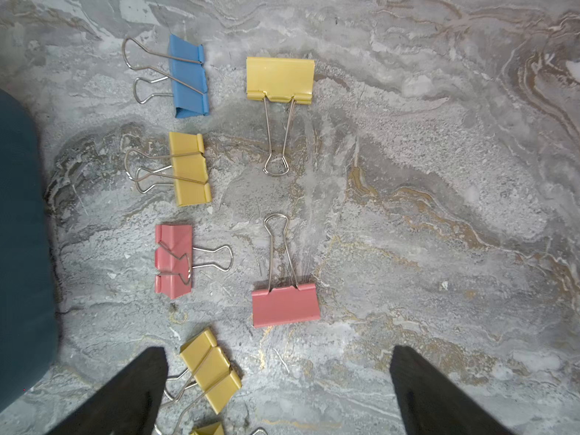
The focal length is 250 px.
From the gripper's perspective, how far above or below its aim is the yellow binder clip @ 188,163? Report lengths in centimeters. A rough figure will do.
up: 4 centimeters
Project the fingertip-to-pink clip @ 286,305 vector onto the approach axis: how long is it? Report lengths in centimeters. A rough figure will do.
8 centimeters
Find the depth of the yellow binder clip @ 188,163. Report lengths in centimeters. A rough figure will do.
19 centimeters
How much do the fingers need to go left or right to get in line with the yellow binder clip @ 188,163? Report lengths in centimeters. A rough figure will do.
left: 7 centimeters
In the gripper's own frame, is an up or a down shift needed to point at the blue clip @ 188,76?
up
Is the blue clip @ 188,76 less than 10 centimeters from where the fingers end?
no
